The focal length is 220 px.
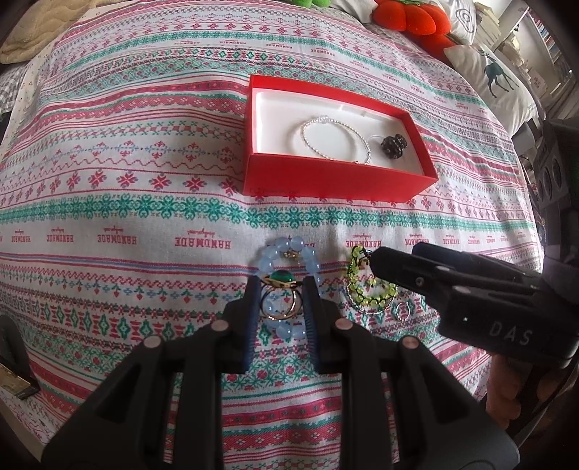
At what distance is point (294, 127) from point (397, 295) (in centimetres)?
18.0

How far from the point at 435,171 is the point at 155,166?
255 millimetres

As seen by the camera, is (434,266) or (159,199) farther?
(159,199)

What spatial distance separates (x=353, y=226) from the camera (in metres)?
0.195

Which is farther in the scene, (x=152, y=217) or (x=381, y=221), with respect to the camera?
(x=381, y=221)

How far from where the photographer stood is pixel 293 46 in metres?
0.264

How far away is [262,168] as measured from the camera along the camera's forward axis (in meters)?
0.147

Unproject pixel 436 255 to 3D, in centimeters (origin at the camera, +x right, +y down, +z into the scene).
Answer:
(12.1, 2.1, 14.0)

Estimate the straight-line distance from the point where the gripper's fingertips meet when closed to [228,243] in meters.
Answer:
0.053

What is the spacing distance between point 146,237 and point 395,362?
0.162 meters

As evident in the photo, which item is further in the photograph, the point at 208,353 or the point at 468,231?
the point at 468,231

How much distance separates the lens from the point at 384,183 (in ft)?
0.582

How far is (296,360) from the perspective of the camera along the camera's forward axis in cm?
14.6

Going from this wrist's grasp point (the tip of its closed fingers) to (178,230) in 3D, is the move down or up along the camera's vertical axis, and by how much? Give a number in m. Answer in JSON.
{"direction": "up", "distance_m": 0.033}

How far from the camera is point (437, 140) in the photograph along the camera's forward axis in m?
0.274

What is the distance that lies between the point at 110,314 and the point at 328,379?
173 mm

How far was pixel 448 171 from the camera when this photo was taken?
25.9cm

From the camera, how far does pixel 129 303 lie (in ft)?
0.420

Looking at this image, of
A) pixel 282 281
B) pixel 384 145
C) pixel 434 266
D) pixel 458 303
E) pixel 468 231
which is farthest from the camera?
pixel 468 231

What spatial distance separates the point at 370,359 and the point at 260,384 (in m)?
0.108

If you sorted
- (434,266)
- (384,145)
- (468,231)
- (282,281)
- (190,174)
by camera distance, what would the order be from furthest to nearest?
(468,231)
(384,145)
(190,174)
(282,281)
(434,266)

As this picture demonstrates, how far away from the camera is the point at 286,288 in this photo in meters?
0.117

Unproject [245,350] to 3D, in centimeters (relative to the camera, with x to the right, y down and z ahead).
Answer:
(-1.2, 4.4, 7.0)

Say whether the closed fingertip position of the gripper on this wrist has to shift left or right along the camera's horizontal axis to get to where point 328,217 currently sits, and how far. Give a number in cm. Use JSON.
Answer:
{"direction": "right", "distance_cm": 4.2}

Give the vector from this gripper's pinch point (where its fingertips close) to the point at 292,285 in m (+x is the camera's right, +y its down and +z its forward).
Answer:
(0.007, -0.004, -0.013)

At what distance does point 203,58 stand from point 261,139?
0.163m

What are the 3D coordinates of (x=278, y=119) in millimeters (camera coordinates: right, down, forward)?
(-1, -91, 172)
